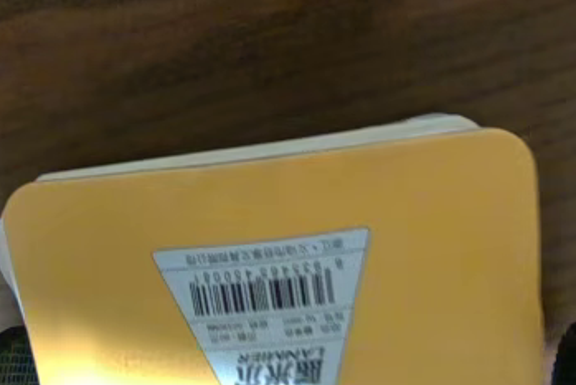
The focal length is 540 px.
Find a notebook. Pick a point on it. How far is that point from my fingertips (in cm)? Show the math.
Where the fingertips would meet: pixel (296, 366), depth ≈ 9.5 cm
Notebook: pixel (278, 289), depth ≈ 7.9 cm
Forward = object depth − fingertip depth = 7.9 − 9.5 = -1.6 cm
Right of the fingertips ≈ -0.3 cm
Down from the fingertips ≈ -1.7 cm
Straight-line distance = √(forward² + right² + down²) = √((-1.6)² + (-0.3)² + (-1.7)²) = 2.4 cm
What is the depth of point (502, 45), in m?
0.090
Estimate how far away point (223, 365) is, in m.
0.082
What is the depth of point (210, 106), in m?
0.092
